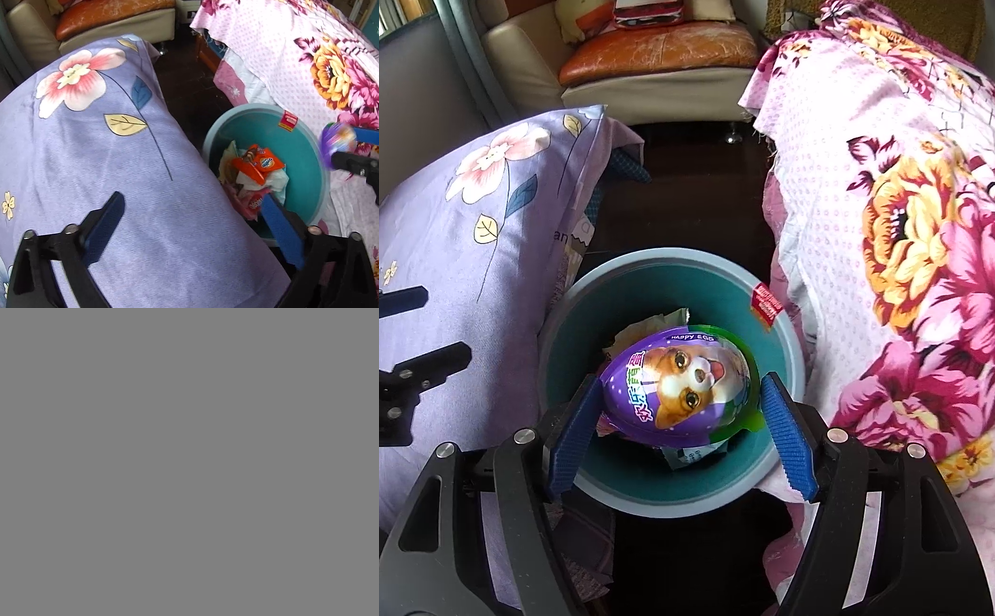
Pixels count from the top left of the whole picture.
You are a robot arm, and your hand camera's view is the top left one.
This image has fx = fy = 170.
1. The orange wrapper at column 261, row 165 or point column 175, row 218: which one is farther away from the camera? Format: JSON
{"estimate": "orange wrapper at column 261, row 165"}
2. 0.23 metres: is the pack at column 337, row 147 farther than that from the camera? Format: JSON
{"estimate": false}
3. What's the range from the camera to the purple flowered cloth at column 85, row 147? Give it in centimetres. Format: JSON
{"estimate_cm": 16.2}
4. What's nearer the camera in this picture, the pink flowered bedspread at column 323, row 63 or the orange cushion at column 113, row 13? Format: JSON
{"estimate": "pink flowered bedspread"}
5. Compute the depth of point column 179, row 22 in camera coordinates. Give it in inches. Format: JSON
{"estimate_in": 37.6}
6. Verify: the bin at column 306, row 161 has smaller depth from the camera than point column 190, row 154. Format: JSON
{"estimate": false}
